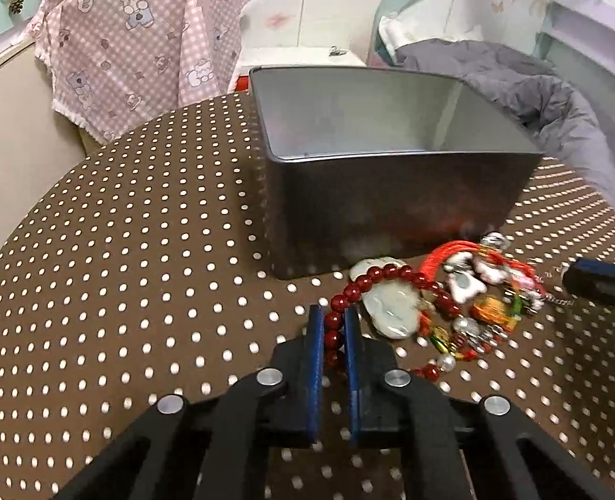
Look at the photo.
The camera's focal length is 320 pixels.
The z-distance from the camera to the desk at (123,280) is 144 mm.
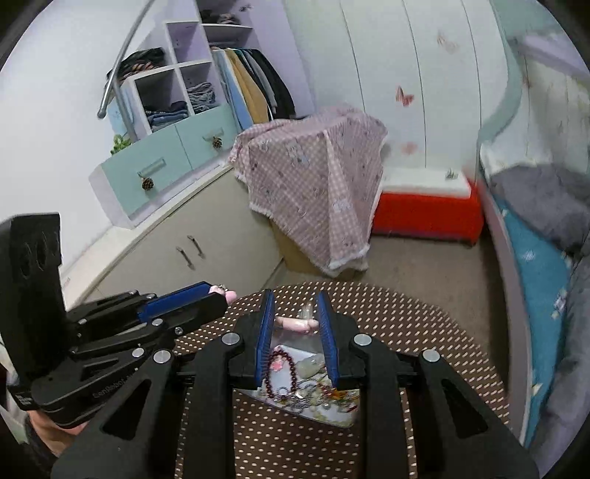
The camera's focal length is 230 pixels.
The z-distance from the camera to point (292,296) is 376 mm.
